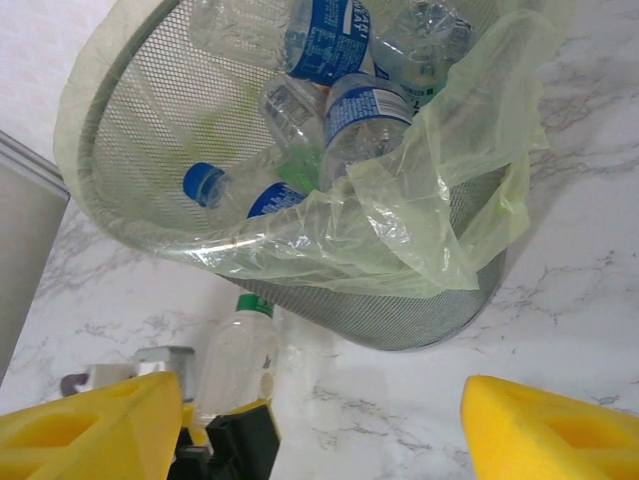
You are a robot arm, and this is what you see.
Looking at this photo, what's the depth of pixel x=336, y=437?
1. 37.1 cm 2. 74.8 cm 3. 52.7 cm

1. 37.1 cm

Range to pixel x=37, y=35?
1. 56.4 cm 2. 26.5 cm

1. 56.4 cm

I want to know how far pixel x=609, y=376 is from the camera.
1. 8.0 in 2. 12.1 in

2. 12.1 in

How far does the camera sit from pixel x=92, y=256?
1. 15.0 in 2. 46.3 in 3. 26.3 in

3. 26.3 in

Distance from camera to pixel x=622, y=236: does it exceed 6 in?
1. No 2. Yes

2. Yes

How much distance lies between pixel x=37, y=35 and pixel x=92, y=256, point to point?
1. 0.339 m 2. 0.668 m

1. 0.339 m

